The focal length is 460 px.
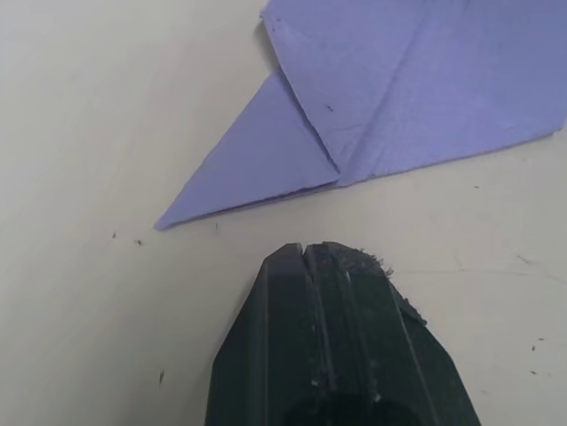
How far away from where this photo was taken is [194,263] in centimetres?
10.2

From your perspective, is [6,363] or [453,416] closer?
[453,416]

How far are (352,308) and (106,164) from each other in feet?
0.240

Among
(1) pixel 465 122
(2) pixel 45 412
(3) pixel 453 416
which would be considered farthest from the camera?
(1) pixel 465 122

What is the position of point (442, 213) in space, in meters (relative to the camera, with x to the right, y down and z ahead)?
(0.038, 0.000, 0.109)

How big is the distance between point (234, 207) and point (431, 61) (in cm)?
7.1

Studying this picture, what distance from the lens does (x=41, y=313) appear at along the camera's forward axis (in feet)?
0.312

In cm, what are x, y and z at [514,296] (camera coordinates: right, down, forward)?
(5.1, 1.8, 10.1)

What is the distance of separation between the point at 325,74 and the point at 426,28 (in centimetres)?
3.6

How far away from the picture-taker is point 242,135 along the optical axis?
11.5 centimetres

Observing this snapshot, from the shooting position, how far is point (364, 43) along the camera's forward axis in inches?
5.17

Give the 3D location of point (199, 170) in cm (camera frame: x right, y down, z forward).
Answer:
(-2.0, -1.0, 11.1)

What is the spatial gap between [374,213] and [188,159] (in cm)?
4.6

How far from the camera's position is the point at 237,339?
0.243 feet

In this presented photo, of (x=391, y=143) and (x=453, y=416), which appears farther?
(x=391, y=143)

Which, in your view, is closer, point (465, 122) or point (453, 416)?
point (453, 416)

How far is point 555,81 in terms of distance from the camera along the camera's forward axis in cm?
13.0

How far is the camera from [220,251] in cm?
10.3

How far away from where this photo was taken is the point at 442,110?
4.81 inches

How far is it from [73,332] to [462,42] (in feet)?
0.420

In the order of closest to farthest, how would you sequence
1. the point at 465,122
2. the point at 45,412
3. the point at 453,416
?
the point at 453,416 → the point at 45,412 → the point at 465,122

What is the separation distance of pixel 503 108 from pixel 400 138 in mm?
32

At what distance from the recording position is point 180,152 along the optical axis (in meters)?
0.113
